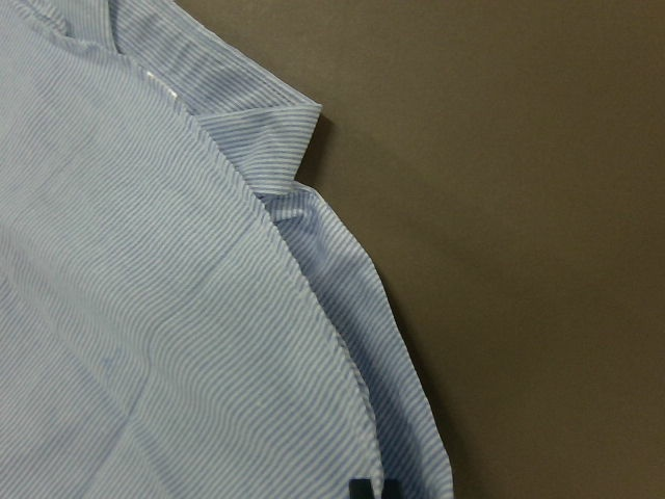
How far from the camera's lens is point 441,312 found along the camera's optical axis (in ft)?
0.69

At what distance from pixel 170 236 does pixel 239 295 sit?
1.89 inches

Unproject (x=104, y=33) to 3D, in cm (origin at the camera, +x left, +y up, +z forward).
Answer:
(12.4, 11.6, 26.0)

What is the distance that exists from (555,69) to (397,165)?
0.08 m

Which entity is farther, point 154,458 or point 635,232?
point 154,458

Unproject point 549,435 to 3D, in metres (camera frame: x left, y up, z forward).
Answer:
(-0.087, -0.075, 0.193)

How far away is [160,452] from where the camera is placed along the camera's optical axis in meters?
0.22

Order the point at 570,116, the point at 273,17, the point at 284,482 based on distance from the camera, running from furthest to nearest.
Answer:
the point at 273,17, the point at 570,116, the point at 284,482

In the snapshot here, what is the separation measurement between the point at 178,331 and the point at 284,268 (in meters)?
0.06

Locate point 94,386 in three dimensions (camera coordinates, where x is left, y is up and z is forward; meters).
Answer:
(0.120, -0.069, 0.240)

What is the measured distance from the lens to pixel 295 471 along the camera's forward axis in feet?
0.57

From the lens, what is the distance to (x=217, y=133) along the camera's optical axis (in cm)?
23.7

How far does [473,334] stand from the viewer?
20.5cm

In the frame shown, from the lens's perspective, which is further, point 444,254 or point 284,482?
point 444,254

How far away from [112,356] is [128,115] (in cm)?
12.2

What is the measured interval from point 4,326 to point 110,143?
0.393 ft

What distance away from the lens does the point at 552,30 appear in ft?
0.68

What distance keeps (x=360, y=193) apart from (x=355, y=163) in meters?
0.01

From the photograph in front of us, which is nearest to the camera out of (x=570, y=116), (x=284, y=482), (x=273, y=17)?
(x=284, y=482)

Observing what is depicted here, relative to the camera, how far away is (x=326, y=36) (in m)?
0.23

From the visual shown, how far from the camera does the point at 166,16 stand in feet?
0.84

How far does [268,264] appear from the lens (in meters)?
0.20
